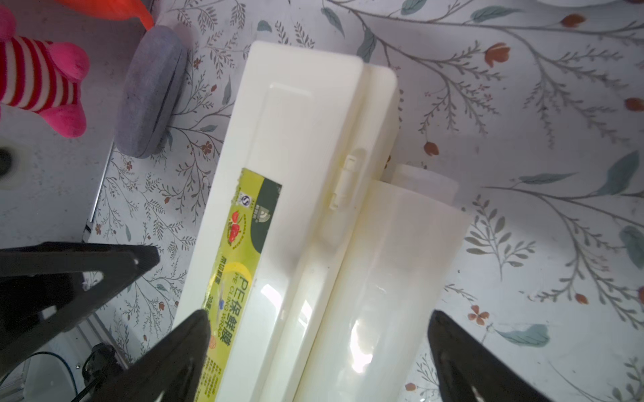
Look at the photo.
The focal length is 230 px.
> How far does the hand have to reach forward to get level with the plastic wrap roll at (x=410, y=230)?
Looks like 4.3 centimetres.
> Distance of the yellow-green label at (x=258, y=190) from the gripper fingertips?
7.5 centimetres.
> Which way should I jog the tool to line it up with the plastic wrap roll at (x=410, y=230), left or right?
Right.
